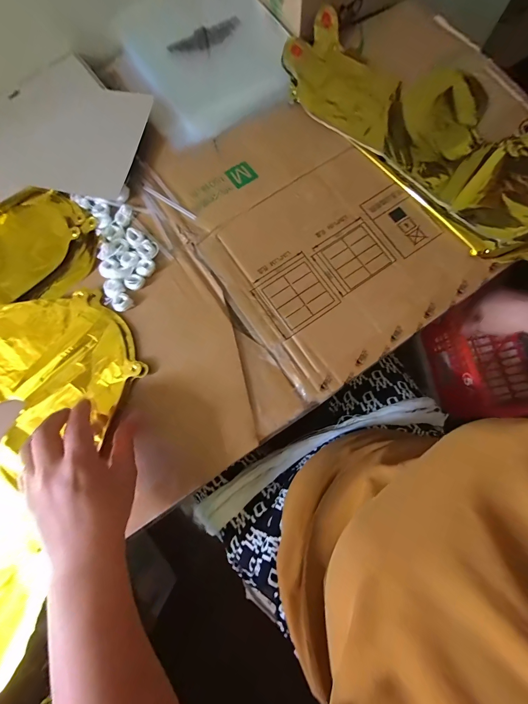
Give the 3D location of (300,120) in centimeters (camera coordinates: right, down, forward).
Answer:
(5.1, -31.8, 41.3)

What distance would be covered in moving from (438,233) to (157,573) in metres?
0.60

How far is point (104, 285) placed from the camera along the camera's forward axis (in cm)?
35.0

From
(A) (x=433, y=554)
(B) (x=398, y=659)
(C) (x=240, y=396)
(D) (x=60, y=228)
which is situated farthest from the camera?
(D) (x=60, y=228)

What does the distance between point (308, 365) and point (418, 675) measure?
248mm

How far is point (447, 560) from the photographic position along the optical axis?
0.582 ft

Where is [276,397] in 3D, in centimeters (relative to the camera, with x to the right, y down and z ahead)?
(1.4, 5.2, 34.3)

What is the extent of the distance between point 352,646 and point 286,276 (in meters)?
0.33

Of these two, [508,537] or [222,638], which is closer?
[508,537]

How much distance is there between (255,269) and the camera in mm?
369

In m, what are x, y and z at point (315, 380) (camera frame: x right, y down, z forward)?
(0.059, 0.032, 0.345)

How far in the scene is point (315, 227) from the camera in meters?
0.38

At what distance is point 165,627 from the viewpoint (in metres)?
0.38

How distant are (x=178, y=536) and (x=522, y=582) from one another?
0.47 meters

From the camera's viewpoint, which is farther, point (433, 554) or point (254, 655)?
point (254, 655)

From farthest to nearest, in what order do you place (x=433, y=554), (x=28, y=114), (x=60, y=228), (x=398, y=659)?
(x=28, y=114) → (x=60, y=228) → (x=433, y=554) → (x=398, y=659)

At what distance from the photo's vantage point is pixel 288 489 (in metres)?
0.46

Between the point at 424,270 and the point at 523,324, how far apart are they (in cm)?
17.6

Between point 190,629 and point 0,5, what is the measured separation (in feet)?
2.99

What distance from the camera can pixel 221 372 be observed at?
13.65 inches

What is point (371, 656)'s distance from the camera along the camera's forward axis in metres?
0.16

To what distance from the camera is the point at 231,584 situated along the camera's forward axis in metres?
0.47
